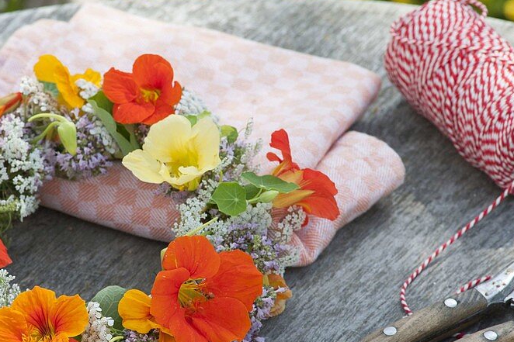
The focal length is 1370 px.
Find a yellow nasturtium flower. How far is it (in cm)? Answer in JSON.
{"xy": [176, 153], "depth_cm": 71.2}
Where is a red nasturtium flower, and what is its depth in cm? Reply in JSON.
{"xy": [205, 293], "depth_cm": 67.1}
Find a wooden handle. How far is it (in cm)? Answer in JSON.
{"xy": [421, 328], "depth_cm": 68.6}
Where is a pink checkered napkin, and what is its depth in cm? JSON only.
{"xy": [228, 96], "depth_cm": 81.4}
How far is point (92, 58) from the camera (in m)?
0.82
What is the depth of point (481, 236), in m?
0.77
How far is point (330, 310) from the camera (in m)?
0.73
